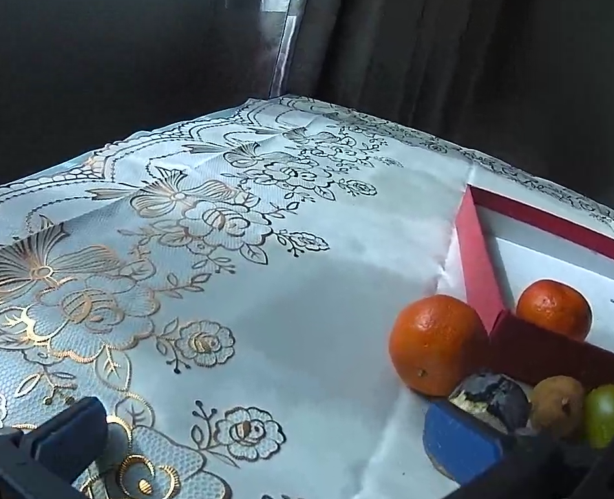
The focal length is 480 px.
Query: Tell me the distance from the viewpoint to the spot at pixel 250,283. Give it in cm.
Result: The depth is 24 centimeters.
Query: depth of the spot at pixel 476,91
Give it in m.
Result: Its depth is about 1.22 meters.
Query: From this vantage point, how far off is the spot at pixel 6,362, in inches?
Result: Looks like 6 inches.
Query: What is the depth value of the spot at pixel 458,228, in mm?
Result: Approximately 356 millimeters.
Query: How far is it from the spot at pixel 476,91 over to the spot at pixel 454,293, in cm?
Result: Close to 111 centimeters.
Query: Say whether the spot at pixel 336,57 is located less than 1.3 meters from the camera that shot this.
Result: Yes.
